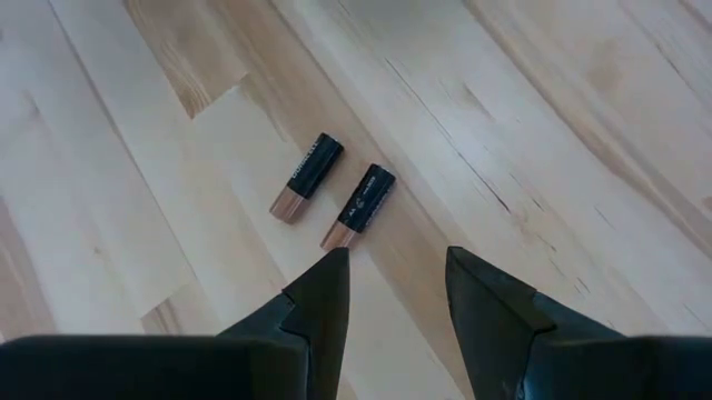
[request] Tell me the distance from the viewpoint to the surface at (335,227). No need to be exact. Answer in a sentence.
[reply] From the lens, the surface at (335,227) is about 17 cm away.
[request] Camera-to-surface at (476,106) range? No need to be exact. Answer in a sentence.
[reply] Relative to the camera, the surface at (476,106) sits at a depth of 17 cm.
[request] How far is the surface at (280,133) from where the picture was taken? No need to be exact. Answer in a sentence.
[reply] Seen from the camera, the surface at (280,133) lies at a depth of 20 cm.
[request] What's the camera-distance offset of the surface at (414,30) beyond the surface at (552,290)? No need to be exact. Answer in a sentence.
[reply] Seen from the camera, the surface at (414,30) lies further off than the surface at (552,290) by about 3 cm.
